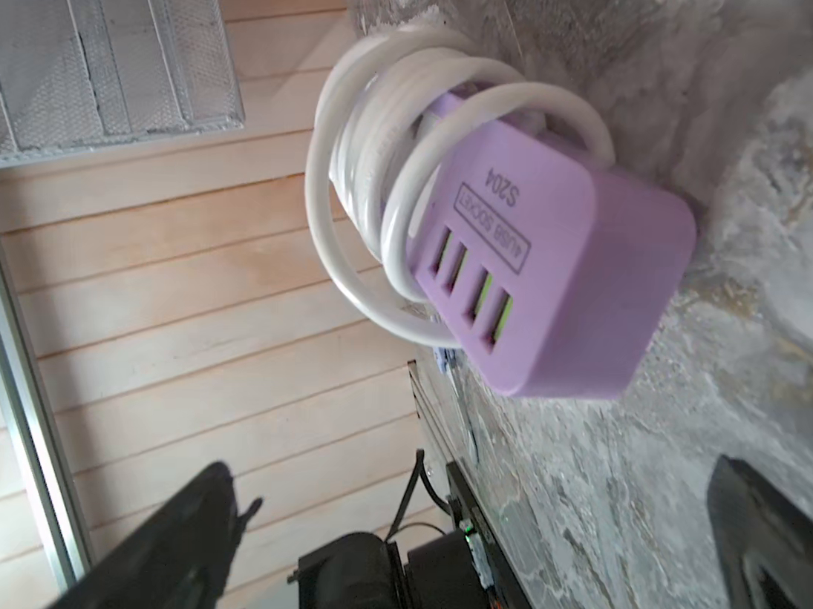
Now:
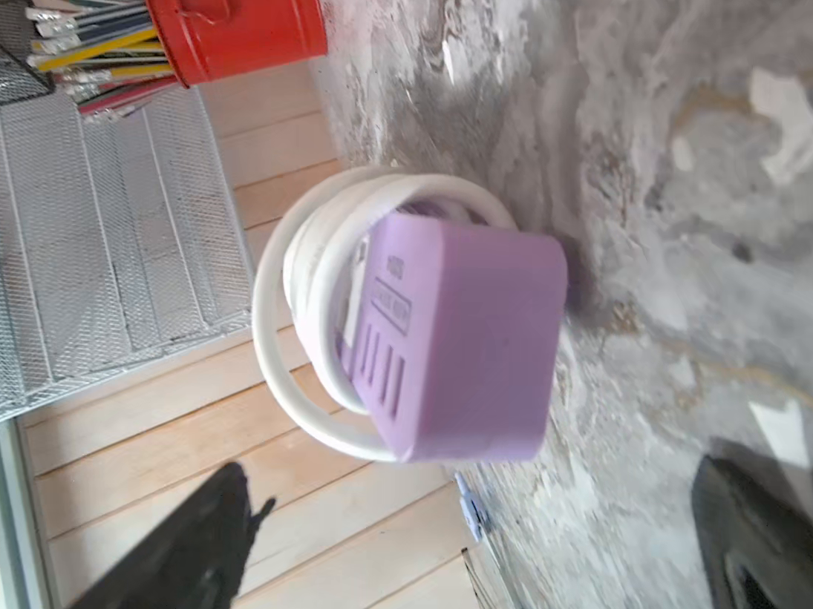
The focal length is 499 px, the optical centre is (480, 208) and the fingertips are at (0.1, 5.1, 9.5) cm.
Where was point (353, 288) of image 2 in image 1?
[429, 181]
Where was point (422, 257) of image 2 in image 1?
[556, 202]
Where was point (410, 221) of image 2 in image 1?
[537, 150]
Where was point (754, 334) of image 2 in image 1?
out of view
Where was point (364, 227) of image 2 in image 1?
[466, 129]
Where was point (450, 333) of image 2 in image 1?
[583, 293]
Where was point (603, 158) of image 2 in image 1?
[793, 149]
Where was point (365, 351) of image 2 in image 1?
[439, 253]
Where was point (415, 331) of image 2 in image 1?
[536, 277]
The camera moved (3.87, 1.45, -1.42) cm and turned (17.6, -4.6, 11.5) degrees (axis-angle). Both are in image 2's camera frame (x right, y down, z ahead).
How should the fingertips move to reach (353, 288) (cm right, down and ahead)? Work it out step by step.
In image 1: (429, 181)
Lens distortion: small
Without the rotation = (429, 181) rotated by (-17.6, 4.6, -11.5) degrees = (480, 343)
Shift in x = 480 - 353 = 127 px
Pixels from centre = 480 - 480 = 0 px
Depth = (focal length * move right - pixels from centre * move ahead) / shift = (499 * 3.87 - 0 * (-1.42)) / 127 = (1931.13 - 0) / 127 = 1931.13 / 127 = 15.2 cm
Right of the camera = (x - centre x) * depth / focal length = (353 - 480) * 15.2 / 499 = -3.9 cm
Down from the camera = (y - centre y) * depth / focal length = (288 - 208) * 15.2 / 499 = 2.4 cm
Offset = (right, down, depth) - fingertips = (-3.9, 2.4, 15.2) - (0.1, 5.1, 9.5) = (-4.0, -2.7, 5.7) cm
Between the fingers? no
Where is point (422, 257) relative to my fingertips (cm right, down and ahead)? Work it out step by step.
In image 1: (556, 202)
Lens distortion: small
Without the rotation = (556, 202) rotated by (-17.6, 4.6, -11.5) degrees = (615, 339)
Shift in x = 615 - 422 = 193 px
Pixels from centre = 615 - 480 = 135 px
Depth = (focal length * move right - pixels from centre * move ahead) / shift = (499 * 3.87 - 135 * (-1.42)) / 193 = (1931.13 - (-191.7)) / 193 = 2122.83 / 193 = 11.0 cm
Right of the camera = (x - centre x) * depth / focal length = (422 - 480) * 11.0 / 499 = -1.3 cm
Down from the camera = (y - centre y) * depth / focal length = (257 - 208) * 11.0 / 499 = 1.1 cm
Offset = (right, down, depth) - fingertips = (-1.3, 1.1, 11.0) - (0.1, 5.1, 9.5) = (-1.4, -4.0, 1.5) cm
Between the fingers? no
